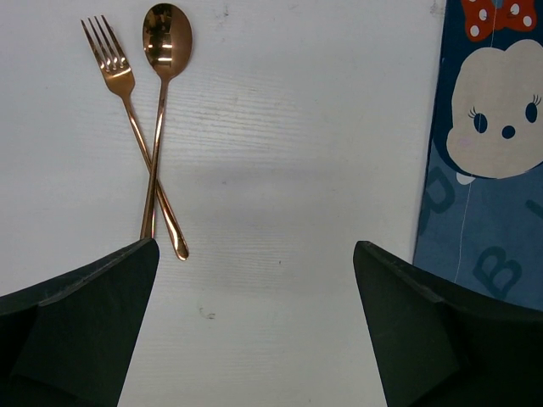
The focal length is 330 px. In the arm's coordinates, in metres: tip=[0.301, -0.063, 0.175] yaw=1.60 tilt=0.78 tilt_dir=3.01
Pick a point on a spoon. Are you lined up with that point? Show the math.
Spoon: pixel (166, 25)
Spot straight below the gripper: (236, 207)
Error right in the picture ≈ -0.054 m
Error up in the picture ≈ 0.146 m
Picture right, in the arm's axes = (cos(yaw), sin(yaw)) = (cos(1.60), sin(1.60)) = (-0.029, 1.000)
Picture up, in the arm's axes = (-sin(yaw), cos(yaw)) = (-1.000, -0.029)
Move = error right × picture right + error up × picture up = -0.054 × (-0.029, 1.000) + 0.146 × (-1.000, -0.029) = (-0.144, -0.058) m
New position = tip + move = (0.301, -0.063) + (-0.144, -0.058) = (0.157, -0.121) m
Length of the move = √((-0.144)² + (-0.058)²) = 0.155 m
Lined up (within 0.02 m)? 0.155 ≥ 0.02, so no
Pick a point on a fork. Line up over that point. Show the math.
Fork: pixel (110, 57)
Spot straight below the gripper: (236, 207)
Error right in the picture ≈ -0.103 m
Error up in the picture ≈ 0.128 m
Picture right, in the arm's axes = (cos(yaw), sin(yaw)) = (cos(1.60), sin(1.60)) = (-0.029, 1.000)
Picture up, in the arm's axes = (-sin(yaw), cos(yaw)) = (-1.000, -0.029)
Move = error right × picture right + error up × picture up = -0.103 × (-0.029, 1.000) + 0.128 × (-1.000, -0.029) = (-0.125, -0.107) m
New position = tip + move = (0.301, -0.063) + (-0.125, -0.107) = (0.176, -0.170) m
Length of the move = √((-0.125)² + (-0.107)²) = 0.165 m
Already lined up (within 0.02 m)? 0.165 ≥ 0.02, so no
